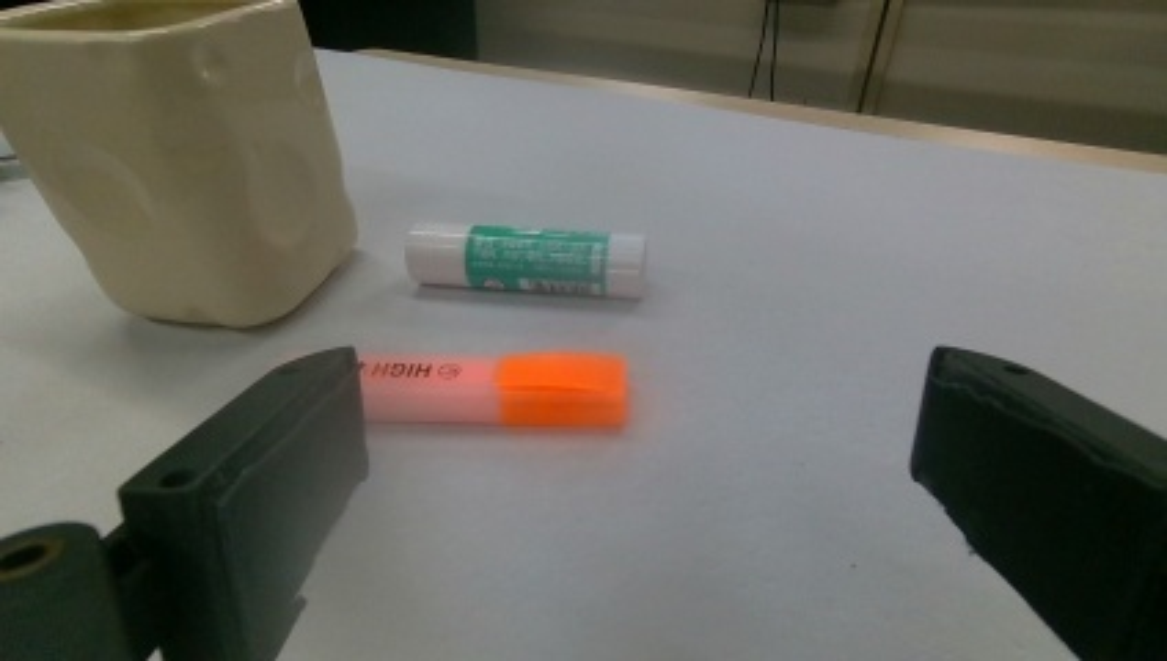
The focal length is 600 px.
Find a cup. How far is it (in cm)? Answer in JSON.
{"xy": [177, 152], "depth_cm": 18.1}
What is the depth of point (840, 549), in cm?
15.3
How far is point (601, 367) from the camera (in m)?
0.189
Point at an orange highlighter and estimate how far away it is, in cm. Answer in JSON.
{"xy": [496, 386], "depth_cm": 18.4}
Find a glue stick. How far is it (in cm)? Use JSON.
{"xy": [527, 257], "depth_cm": 23.4}
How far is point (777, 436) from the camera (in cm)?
18.3
